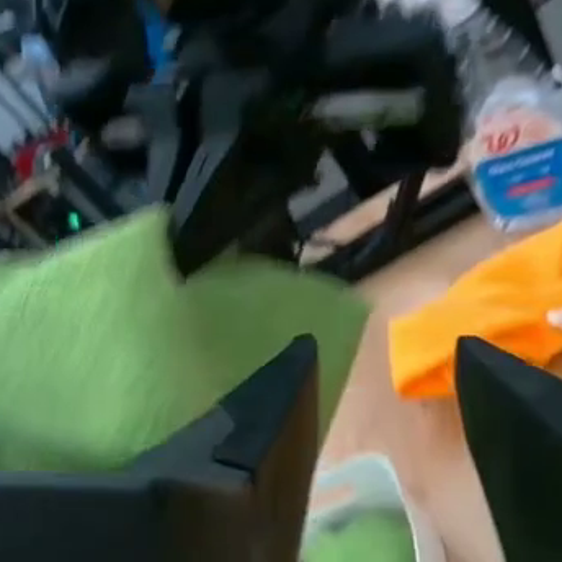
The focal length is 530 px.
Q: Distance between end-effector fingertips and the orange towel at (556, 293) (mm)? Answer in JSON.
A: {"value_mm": 342}
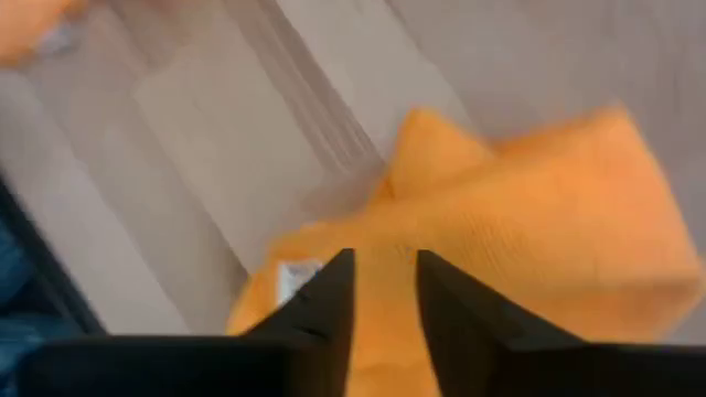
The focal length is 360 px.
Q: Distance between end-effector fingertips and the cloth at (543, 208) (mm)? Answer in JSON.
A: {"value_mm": 48}
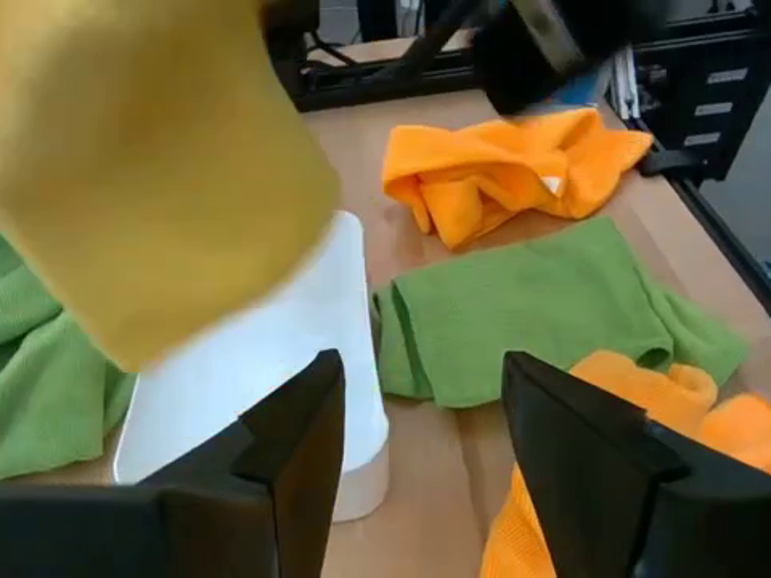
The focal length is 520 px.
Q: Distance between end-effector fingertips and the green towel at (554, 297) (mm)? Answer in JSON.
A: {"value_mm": 305}
